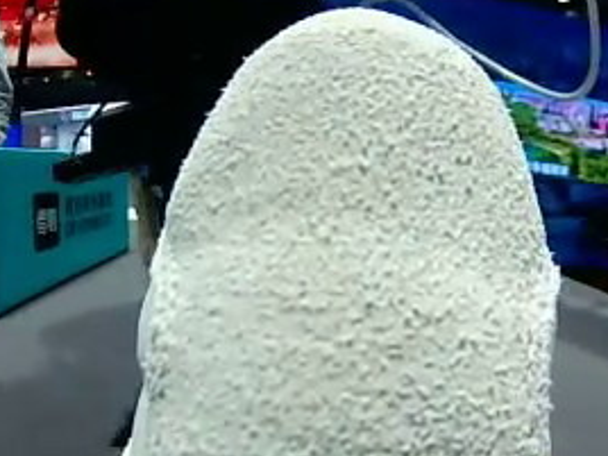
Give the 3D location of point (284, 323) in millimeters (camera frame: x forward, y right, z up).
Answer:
(56, -2, -11)

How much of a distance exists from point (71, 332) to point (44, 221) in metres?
0.157

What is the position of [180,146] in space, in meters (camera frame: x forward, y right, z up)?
(0.153, -0.041, 0.027)

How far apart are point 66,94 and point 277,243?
5974mm

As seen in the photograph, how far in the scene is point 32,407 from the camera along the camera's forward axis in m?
0.200

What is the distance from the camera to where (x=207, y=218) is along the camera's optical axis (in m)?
0.063

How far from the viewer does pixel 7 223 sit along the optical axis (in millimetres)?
358

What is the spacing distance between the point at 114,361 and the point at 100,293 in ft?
0.593

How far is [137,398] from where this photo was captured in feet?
0.727

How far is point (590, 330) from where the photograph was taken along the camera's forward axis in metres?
0.336

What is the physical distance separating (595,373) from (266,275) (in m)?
0.275

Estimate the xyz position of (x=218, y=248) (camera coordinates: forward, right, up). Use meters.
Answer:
(0.062, -0.011, -0.002)

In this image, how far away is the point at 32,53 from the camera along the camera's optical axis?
490.3 centimetres

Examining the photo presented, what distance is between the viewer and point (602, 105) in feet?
9.117

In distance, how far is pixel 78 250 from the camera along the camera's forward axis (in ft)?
1.652

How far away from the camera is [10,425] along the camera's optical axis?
18.0cm

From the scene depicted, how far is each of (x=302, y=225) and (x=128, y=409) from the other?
0.193m
